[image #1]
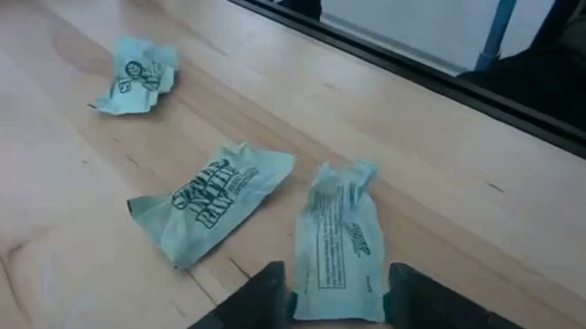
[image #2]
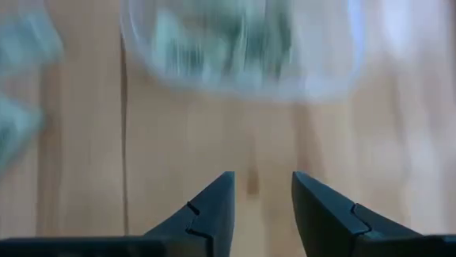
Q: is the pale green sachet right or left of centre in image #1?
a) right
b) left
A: b
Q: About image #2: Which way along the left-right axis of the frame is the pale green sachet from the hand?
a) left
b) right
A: a
